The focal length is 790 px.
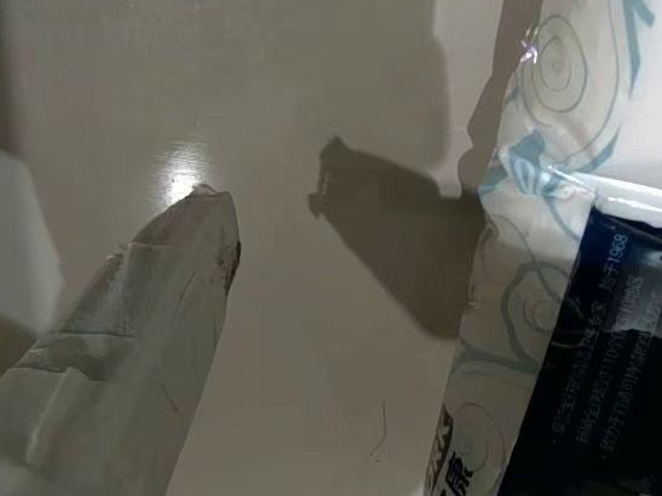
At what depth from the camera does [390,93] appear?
0.149m

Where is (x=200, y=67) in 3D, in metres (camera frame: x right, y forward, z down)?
(-0.024, 0.154, -0.034)

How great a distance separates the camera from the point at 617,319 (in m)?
0.089

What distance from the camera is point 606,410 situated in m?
0.092

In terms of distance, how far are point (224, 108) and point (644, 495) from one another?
0.342ft

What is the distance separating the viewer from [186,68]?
6.07 inches

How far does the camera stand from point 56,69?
0.523 feet

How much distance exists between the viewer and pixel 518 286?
0.305 ft

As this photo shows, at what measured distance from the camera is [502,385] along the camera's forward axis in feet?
0.316

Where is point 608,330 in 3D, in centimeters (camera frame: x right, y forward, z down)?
(3.3, 9.0, 1.0)

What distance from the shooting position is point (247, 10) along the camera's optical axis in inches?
5.75

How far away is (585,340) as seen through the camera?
0.091 m

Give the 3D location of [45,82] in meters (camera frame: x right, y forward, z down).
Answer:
(-0.054, 0.161, -0.032)
